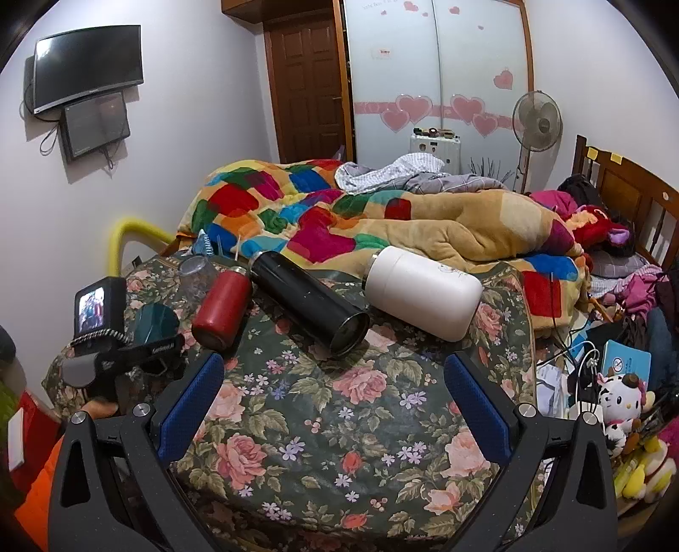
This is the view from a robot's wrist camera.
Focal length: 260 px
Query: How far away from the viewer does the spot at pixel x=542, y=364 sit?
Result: 0.394 m
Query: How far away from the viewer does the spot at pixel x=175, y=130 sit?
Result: 1.324 m
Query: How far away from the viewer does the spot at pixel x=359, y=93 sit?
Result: 1.672 m
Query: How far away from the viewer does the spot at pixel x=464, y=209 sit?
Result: 0.611 m
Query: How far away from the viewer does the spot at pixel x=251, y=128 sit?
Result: 2.244 m
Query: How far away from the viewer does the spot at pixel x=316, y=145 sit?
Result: 2.578 m
